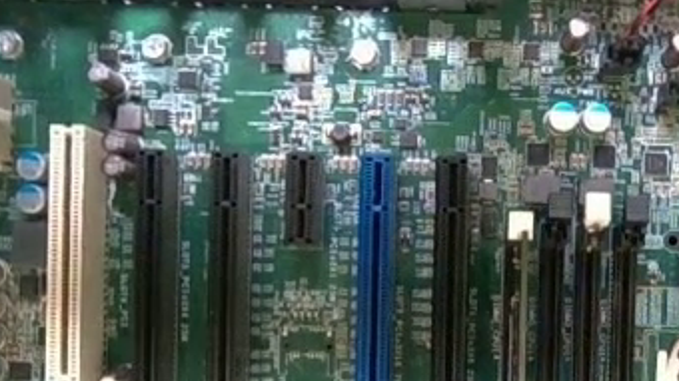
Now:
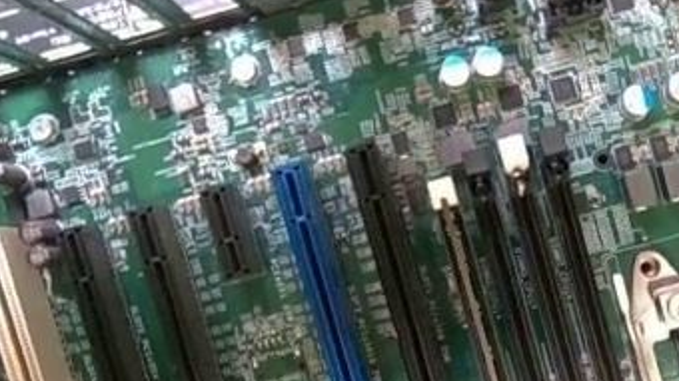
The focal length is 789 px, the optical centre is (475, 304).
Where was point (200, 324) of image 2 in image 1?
[244, 278]
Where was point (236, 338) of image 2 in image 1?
[274, 301]
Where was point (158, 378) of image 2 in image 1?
[187, 317]
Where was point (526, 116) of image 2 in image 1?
[613, 178]
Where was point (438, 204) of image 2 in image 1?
[516, 235]
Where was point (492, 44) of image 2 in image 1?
[603, 103]
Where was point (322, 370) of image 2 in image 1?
[348, 357]
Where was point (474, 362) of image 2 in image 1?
out of view
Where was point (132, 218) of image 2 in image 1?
[216, 158]
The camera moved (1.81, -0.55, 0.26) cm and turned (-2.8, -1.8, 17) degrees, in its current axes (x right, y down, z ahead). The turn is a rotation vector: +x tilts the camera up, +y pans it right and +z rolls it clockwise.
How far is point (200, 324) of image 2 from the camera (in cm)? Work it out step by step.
Same point in image 1: (244, 278)
Lens distortion: small
Corrected for the turn = (244, 278) rotated by (2.8, 1.8, -17) degrees = (267, 305)
Shift in x = 267 - 200 = 67 px
Pixels from centre = 267 - 475 = -208 px
Depth = (focal length * move right - pixels from centre * move ahead) / shift = (789 * 1.81 - (-208) * 0.26) / 67 = (1428.09 - (-54.08)) / 67 = 1482.17 / 67 = 22.1 cm
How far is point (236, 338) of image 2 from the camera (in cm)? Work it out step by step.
Same point in image 1: (274, 301)
Lens distortion: small
Corrected for the turn = (274, 301) rotated by (2.8, 1.8, -17) degrees = (302, 318)
Shift in x = 302 - 236 = 66 px
Pixels from centre = 302 - 475 = -173 px
Depth = (focal length * move right - pixels from centre * move ahead) / shift = (789 * 1.81 - (-173) * 0.26) / 66 = (1428.09 - (-44.98)) / 66 = 1473.07 / 66 = 22.3 cm
